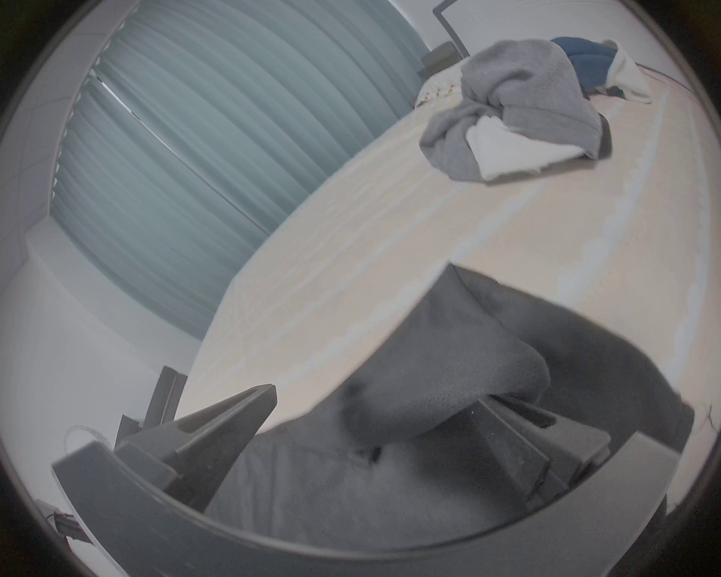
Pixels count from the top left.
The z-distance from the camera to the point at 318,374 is 170 mm.
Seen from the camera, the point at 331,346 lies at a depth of 181 mm.
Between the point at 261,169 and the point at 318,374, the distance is 1400 mm.
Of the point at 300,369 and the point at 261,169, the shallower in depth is the point at 300,369.
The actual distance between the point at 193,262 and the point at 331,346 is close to 1862 mm.
